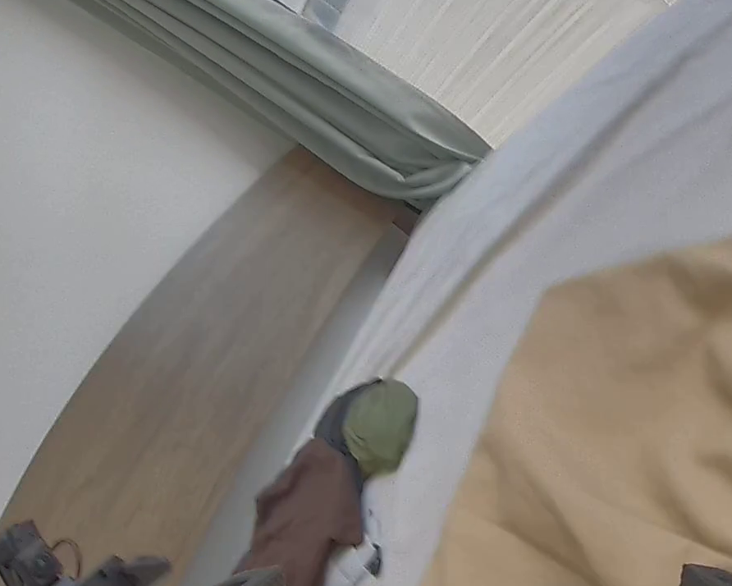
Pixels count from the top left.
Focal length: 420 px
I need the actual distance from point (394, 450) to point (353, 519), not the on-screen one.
8.1 centimeters
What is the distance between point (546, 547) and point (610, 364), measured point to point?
9.2 centimeters
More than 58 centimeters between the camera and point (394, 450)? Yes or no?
no
